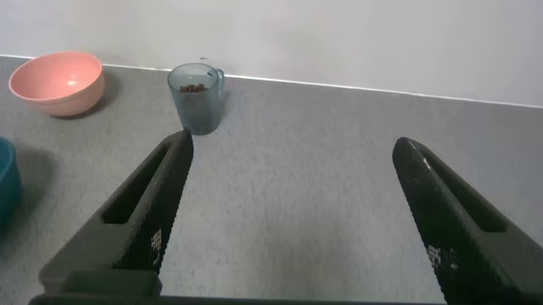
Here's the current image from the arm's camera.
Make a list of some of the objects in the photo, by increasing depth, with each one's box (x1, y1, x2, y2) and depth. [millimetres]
1. blue transparent mug: [167, 64, 224, 136]; 475 mm
2. pink bowl: [9, 52, 104, 116]; 549 mm

